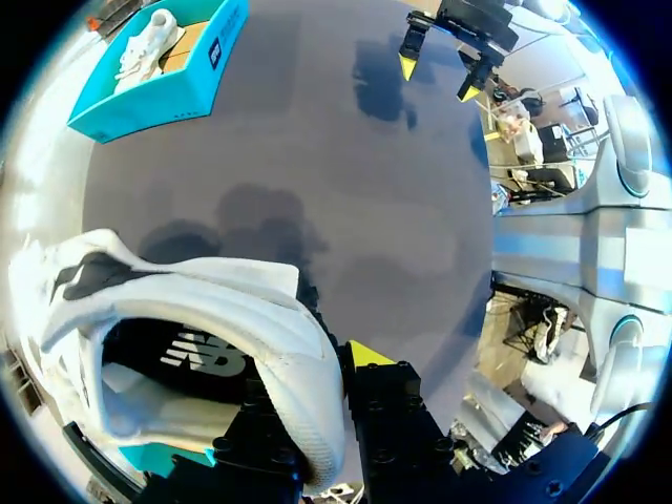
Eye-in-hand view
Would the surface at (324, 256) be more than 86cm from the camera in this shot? no
